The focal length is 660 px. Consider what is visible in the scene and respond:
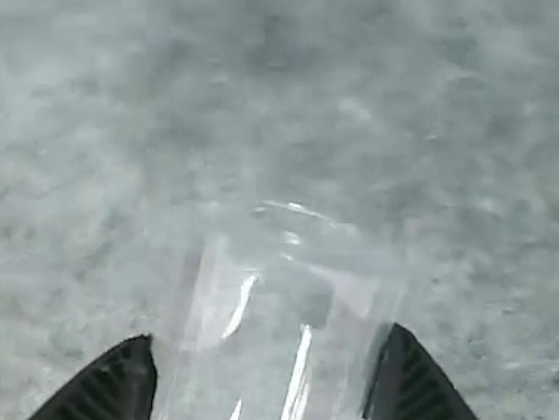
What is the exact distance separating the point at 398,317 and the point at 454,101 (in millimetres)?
52

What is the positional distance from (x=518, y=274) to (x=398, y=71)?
55 mm

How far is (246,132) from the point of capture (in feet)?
0.485

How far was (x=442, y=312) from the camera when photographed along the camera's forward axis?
0.159 metres

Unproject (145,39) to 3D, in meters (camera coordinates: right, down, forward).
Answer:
(-0.028, -0.036, 0.143)

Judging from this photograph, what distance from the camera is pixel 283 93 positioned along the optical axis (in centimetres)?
14.5

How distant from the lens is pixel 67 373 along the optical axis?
16.5 centimetres

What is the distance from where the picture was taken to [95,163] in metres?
0.151

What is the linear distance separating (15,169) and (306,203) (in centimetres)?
6.6

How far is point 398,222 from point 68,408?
8.3 cm

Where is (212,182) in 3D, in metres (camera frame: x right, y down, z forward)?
(-0.015, -0.006, 0.151)

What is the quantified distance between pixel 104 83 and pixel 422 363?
8.8cm

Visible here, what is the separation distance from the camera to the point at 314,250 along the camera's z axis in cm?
15.5

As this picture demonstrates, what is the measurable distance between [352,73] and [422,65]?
0.015 metres

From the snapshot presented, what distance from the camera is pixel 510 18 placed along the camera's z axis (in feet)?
0.460

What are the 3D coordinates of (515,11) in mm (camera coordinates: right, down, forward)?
(48, -41, 140)

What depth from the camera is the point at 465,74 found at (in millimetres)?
143

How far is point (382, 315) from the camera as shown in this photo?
0.158 meters
